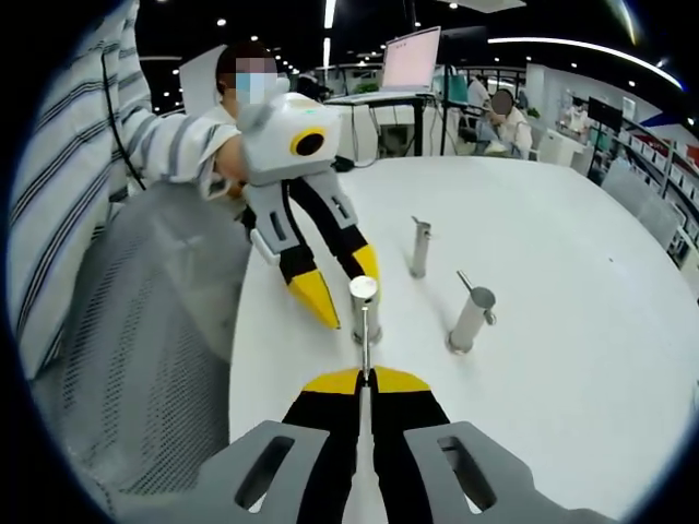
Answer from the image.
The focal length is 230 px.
Query: For this image, determine the depth of pixel <397, 333>.
Result: ~19.9 cm.
Query: In this picture, how far from the camera is pixel <530, 317>?
Result: ~19.2 cm.
Query: Pixel <397, 333> to pixel <530, 317>, how far?
Result: ~14.6 cm.
Query: How much distance separates the camera from pixel <400, 366>?
Result: ~17.5 cm.
Query: Is pixel <469, 357> at a shallower depth than pixel <332, 185>?
Result: Yes.
Query: Camera-to-pixel <194, 411> range?
Result: ~14.5 cm.
Query: What's the distance from my viewpoint to pixel <247, 403>?
Result: ~15.3 cm.
